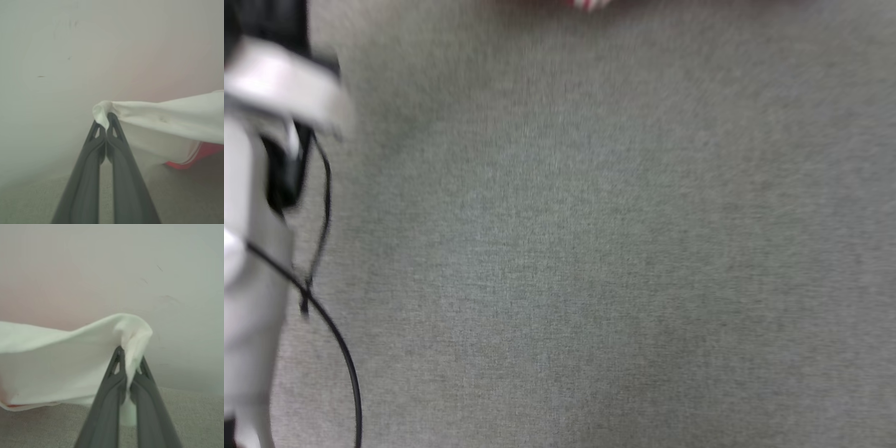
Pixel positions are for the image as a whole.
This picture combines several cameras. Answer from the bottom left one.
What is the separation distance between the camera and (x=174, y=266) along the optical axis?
29.2 centimetres

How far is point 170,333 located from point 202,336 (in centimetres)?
6.7

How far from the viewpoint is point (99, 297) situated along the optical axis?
1.138ft

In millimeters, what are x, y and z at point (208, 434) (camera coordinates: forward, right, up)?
(213, 123, -126)

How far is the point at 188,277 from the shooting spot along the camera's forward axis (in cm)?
29.8

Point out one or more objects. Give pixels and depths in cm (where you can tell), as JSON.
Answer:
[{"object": "pale scuffed wall", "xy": [221, 283], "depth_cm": 29.5}, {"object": "garment", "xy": [39, 357]}]

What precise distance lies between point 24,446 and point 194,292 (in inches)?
13.11

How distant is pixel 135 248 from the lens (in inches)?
11.24

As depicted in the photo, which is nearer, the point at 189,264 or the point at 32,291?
the point at 189,264

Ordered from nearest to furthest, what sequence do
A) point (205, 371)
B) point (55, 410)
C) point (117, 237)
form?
point (55, 410) → point (117, 237) → point (205, 371)

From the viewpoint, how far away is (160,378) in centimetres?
45.6

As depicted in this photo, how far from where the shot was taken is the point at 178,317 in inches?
13.59

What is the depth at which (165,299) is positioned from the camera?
1.077 feet

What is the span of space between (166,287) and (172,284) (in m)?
0.01

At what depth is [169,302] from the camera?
33.1 centimetres

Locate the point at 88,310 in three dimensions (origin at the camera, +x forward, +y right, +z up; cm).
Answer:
(36.7, -4.7, 5.2)

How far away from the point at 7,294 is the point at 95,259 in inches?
7.78

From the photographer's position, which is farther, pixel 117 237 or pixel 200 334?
pixel 200 334
